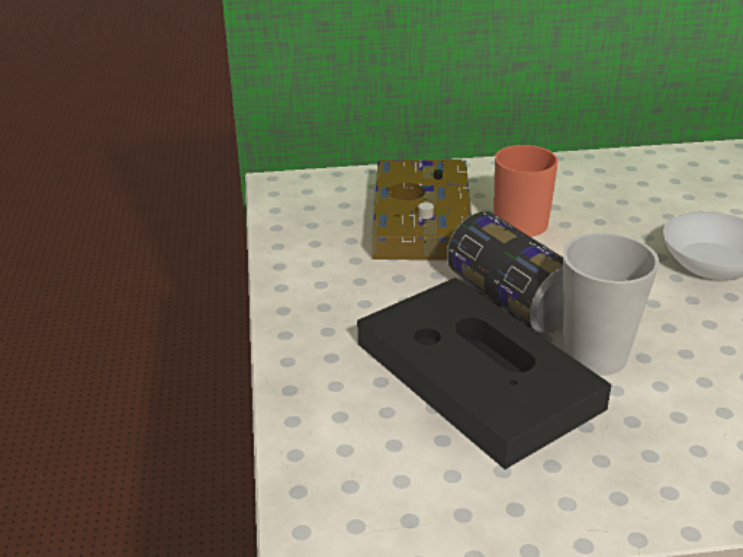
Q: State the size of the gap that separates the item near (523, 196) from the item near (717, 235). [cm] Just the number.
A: 11.2
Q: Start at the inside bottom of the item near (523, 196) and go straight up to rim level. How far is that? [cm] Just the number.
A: 7.3
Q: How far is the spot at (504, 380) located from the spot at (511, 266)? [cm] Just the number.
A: 12.2
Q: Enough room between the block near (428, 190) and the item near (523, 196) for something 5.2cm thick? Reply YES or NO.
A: NO
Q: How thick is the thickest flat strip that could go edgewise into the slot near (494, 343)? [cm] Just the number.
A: 3.0
